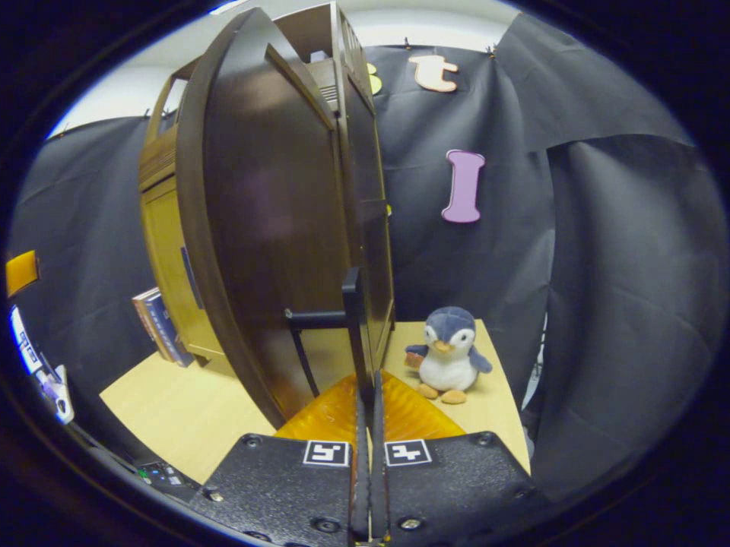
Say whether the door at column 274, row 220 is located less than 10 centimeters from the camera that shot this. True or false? False
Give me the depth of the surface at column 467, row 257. The surface at column 467, row 257 sits about 85.2 centimeters away.
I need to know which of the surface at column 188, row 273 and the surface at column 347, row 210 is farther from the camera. Farther: the surface at column 188, row 273
